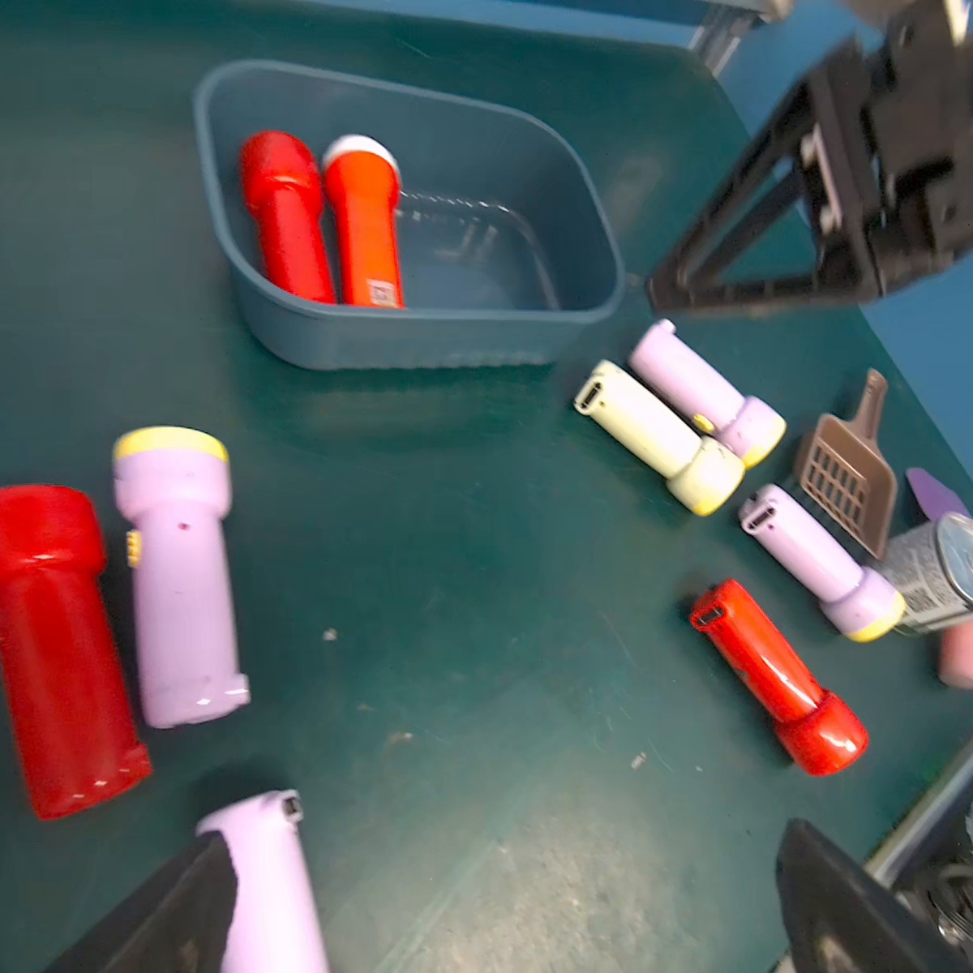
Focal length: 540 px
- you're the gripper. is the tin can at (946, 569) less than 27cm from your fingertips? (yes/no)
- no
- how much do we shift the wrist sideways to center the fingers on the lilac flashlight at (168, 464)
- left: 14.1cm
- Which way should I jog the tool to line it up with the plain red flashlight at (822, 735), left or right?
- right
- how far do the fingers have to go forward to get to the lilac flashlight at (168, 464)
- 14.9cm
- How much does the wrist need to advance for the fingertips to be even with the plain red flashlight at (822, 735)?
- 16.5cm
